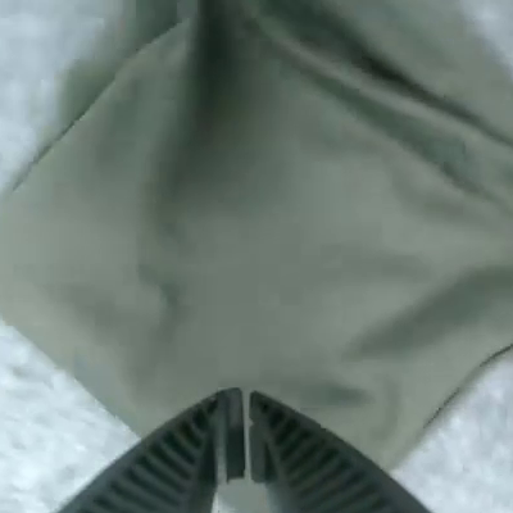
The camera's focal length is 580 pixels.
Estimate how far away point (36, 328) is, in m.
0.19
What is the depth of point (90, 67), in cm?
15.8
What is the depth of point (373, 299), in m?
0.18
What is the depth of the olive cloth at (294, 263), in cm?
18.4
